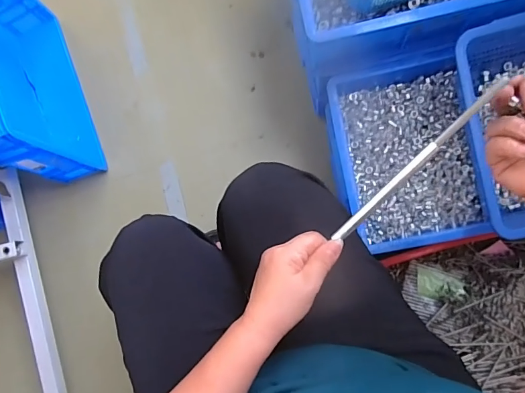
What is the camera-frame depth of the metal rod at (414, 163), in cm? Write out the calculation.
Edge pixels: (336, 240), (508, 77)
Real span across the view ~ 22.1 cm
Span in the image = sqrt((508 - 336)**2 + (240 - 77)**2) = 237 px
Focal length ~ 400 px
Depth = focal length * real span / span in the image = 400 * 22.1 / 237 = 37.3 cm
